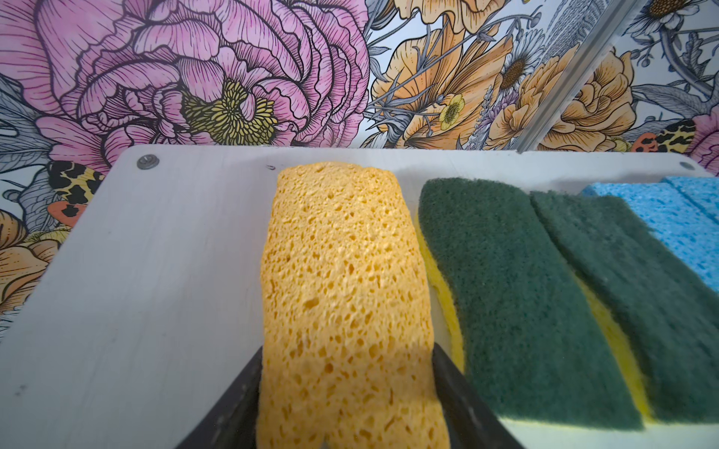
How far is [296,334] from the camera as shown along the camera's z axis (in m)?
0.084

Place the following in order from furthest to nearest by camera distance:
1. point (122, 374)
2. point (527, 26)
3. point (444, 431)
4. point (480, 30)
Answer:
point (527, 26), point (480, 30), point (122, 374), point (444, 431)

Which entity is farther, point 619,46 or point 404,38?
point 619,46

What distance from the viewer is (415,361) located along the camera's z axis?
0.084 meters

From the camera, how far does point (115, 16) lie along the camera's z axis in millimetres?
195

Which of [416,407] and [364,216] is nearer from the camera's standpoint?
[416,407]

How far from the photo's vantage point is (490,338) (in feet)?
0.326

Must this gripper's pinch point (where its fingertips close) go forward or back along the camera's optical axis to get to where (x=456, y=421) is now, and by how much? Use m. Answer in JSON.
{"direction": "back", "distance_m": 0.022}

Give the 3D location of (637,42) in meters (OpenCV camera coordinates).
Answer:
(0.552, -0.313, 0.485)

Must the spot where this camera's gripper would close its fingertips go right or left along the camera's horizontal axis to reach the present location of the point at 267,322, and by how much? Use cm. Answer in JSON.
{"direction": "left", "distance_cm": 2.8}

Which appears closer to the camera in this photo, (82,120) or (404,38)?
(82,120)

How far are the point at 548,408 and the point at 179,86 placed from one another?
33.5 centimetres

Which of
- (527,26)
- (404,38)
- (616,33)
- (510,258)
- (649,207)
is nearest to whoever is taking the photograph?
(510,258)

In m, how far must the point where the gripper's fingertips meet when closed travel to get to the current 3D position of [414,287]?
0.036

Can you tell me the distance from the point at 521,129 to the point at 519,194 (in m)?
0.653

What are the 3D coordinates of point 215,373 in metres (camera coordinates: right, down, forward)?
(-0.055, 0.059, 0.102)

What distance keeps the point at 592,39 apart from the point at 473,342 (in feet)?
2.383

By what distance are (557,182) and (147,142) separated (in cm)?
38.5

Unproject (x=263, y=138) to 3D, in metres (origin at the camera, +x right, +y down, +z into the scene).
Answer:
(-0.111, -0.093, 0.323)

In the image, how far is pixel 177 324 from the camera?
111mm

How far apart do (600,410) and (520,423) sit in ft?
0.090

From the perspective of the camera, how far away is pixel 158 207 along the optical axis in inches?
5.76

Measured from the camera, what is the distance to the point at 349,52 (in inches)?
11.89

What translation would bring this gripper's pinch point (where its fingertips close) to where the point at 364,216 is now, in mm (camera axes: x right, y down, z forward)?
(7, -51, 21)

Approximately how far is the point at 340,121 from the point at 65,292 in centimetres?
31.7

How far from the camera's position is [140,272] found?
0.123m

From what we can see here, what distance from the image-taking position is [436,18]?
32.8cm
